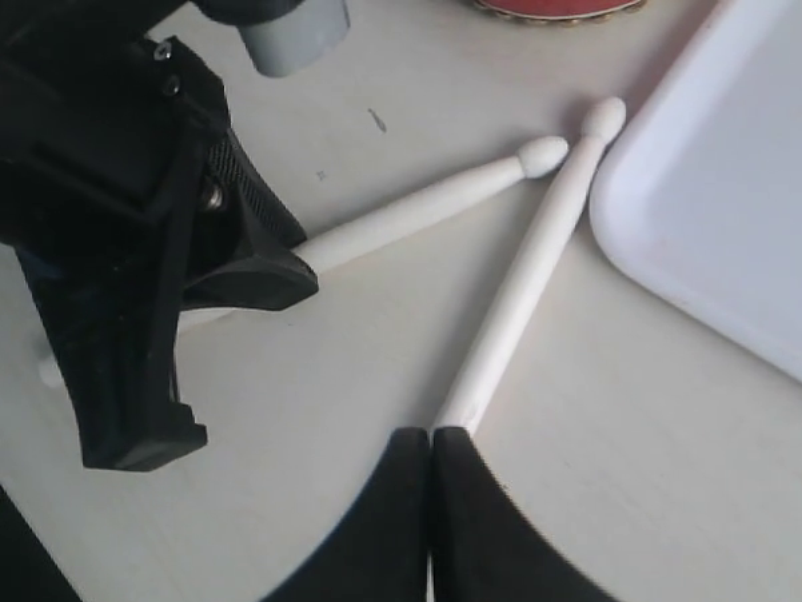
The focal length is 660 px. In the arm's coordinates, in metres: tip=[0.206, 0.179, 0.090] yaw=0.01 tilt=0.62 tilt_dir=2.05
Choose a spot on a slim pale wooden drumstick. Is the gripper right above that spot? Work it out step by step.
Slim pale wooden drumstick: pixel (562, 207)
Where the gripper would land: (524, 450)
Gap right in the image ~ 0.016 m
Gap up in the image ~ 0.086 m
Image right, in the arm's axes = (cos(yaw), sin(yaw)) = (cos(0.01), sin(0.01)) = (1.000, 0.010)
Image up, in the arm's axes = (-sin(yaw), cos(yaw)) = (-0.010, 1.000)
Move = gap right * image right + gap up * image up = 0.016 * (1.000, 0.010) + 0.086 * (-0.010, 1.000) = (0.015, 0.086) m
Goal = tip + move = (0.206, 0.179) + (0.015, 0.086) = (0.221, 0.265) m
Length of the move = sqrt(0.015**2 + 0.086**2) = 0.087 m
Lined up (within 0.02 m)? 0.087 >= 0.02, so no
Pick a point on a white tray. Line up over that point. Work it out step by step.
White tray: pixel (722, 206)
Where the gripper would land: (524, 450)
Gap right in the image ~ 0.069 m
Gap up in the image ~ 0.083 m
Image right, in the arm's axes = (cos(yaw), sin(yaw)) = (cos(0.01), sin(0.01)) = (1.000, 0.010)
Image up, in the arm's axes = (-sin(yaw), cos(yaw)) = (-0.010, 1.000)
Move = gap right * image right + gap up * image up = 0.069 * (1.000, 0.010) + 0.083 * (-0.010, 1.000) = (0.068, 0.084) m
Goal = tip + move = (0.206, 0.179) + (0.068, 0.084) = (0.274, 0.263) m
Length of the move = sqrt(0.068**2 + 0.084**2) = 0.108 m
Lined up before moving (within 0.02 m)? 0.108 >= 0.02, so no
